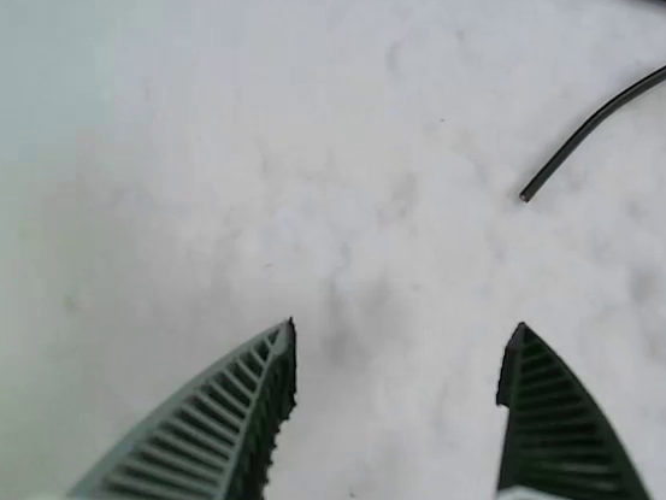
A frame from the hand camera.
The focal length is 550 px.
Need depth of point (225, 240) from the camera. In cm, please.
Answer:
approximately 16.5 cm
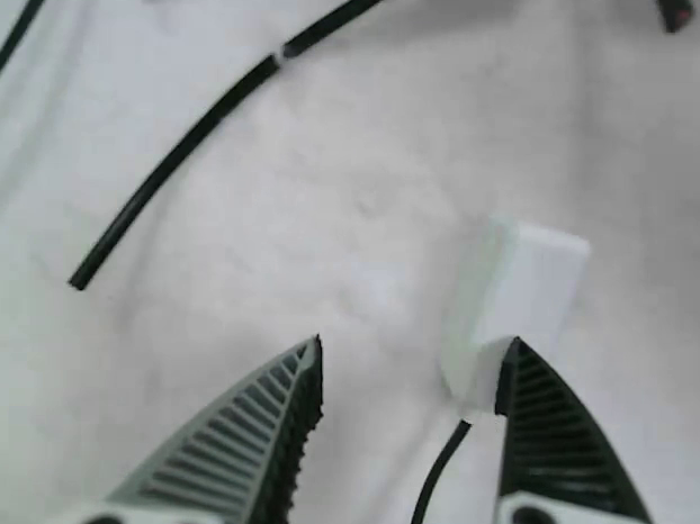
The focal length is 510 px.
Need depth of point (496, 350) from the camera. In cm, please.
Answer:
approximately 13.5 cm
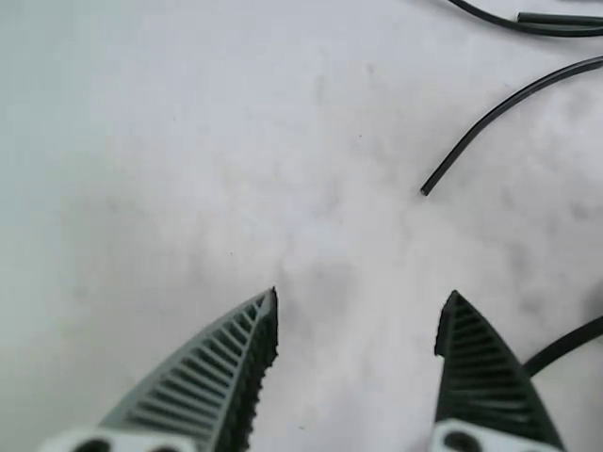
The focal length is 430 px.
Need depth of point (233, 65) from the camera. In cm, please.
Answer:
approximately 17.7 cm
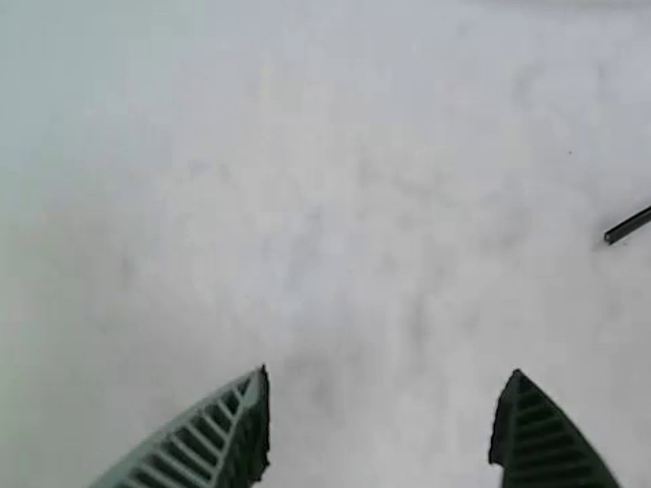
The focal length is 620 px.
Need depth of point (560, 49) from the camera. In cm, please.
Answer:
approximately 18.3 cm
